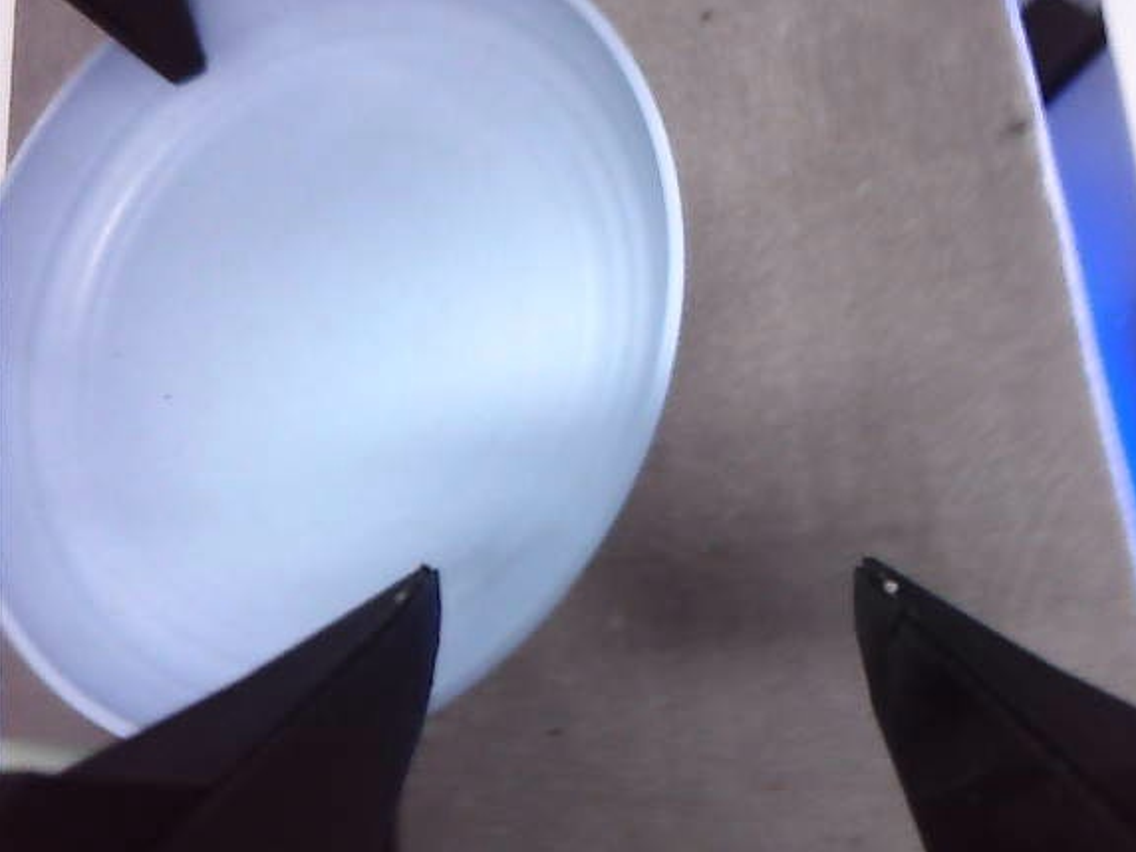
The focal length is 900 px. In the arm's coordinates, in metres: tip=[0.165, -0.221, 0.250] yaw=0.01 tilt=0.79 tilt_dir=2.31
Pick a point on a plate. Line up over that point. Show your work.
Plate: at (344, 288)
Where the gripper would land: (1018, 589)
Error right in the image ~ -0.113 m
Error up in the image ~ 0.077 m
Image right, in the arm's axes = (cos(yaw), sin(yaw)) = (cos(0.01), sin(0.01)) = (1.000, 0.010)
Image up, in the arm's axes = (-sin(yaw), cos(yaw)) = (-0.010, 1.000)
Move = error right * image right + error up * image up = -0.113 * (1.000, 0.010) + 0.077 * (-0.010, 1.000) = (-0.114, 0.076) m
Goal = tip + move = (0.165, -0.221) + (-0.114, 0.076) = (0.051, -0.145) m
Length of the move = sqrt((-0.114)**2 + 0.076**2) = 0.137 m
Lined up already (within 0.02 m)? 0.137 >= 0.02, so no
